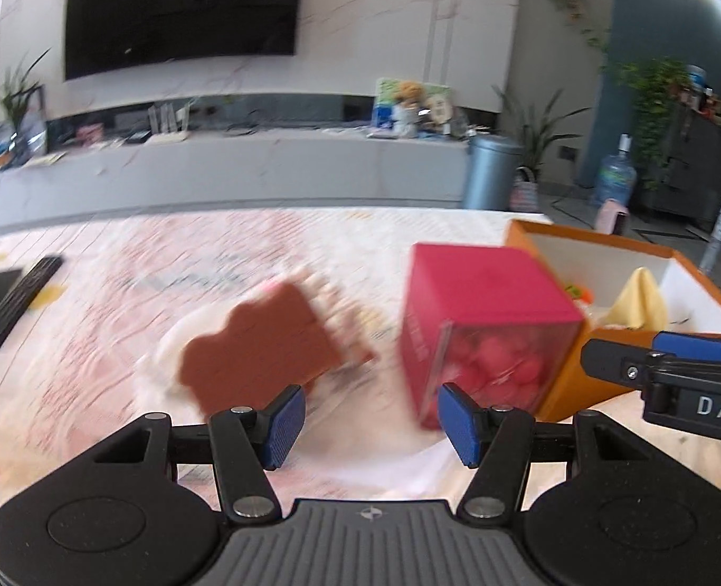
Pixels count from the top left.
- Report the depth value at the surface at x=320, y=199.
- 186.9 cm.
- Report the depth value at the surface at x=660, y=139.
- 201.4 cm.
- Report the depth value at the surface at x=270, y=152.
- 168.6 cm.
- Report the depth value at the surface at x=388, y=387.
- 35.7 cm.
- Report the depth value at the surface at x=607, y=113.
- 208.9 cm.
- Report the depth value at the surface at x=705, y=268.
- 180.4 cm.
